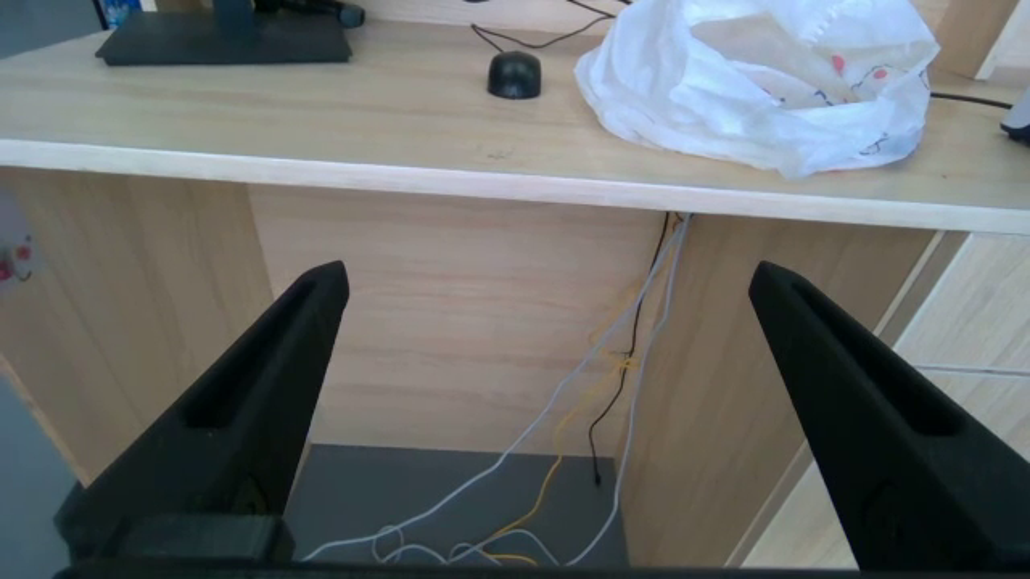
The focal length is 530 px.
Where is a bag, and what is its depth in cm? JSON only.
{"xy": [802, 94], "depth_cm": 50.1}
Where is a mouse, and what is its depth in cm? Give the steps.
Position in the image: (517, 78)
Edge pixels: (490, 75), (541, 75)
Span in pixels = 541 - 490 = 51 px
Real span ≈ 4.9 cm
Distance from the camera = focal length * real span / span in pixels = 530 * 4.9 / 51 = 50.9 cm
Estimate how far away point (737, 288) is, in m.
0.70
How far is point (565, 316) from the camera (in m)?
1.02
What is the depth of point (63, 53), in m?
0.52
